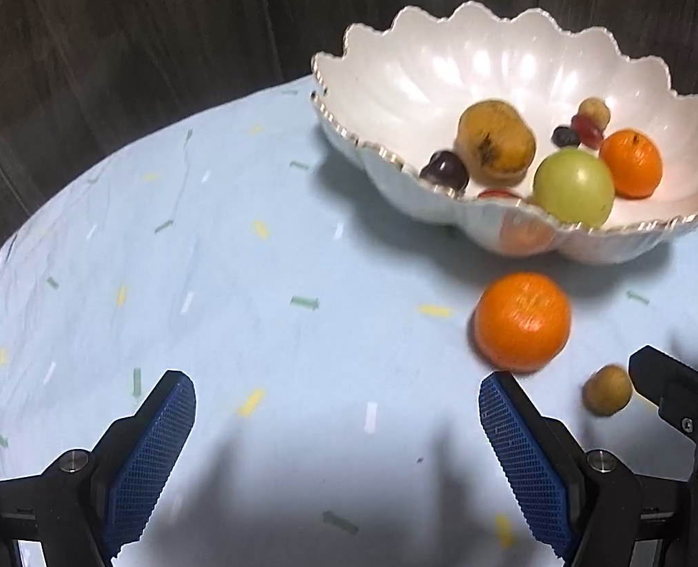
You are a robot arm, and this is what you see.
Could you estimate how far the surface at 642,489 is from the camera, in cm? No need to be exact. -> 6 cm
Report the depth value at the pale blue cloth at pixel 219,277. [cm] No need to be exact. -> 23 cm
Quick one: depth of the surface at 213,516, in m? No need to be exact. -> 0.15 m
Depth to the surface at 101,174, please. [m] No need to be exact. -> 0.31 m
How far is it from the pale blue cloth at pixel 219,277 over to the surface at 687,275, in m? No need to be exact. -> 0.29 m
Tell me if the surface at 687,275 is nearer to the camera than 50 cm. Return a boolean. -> True
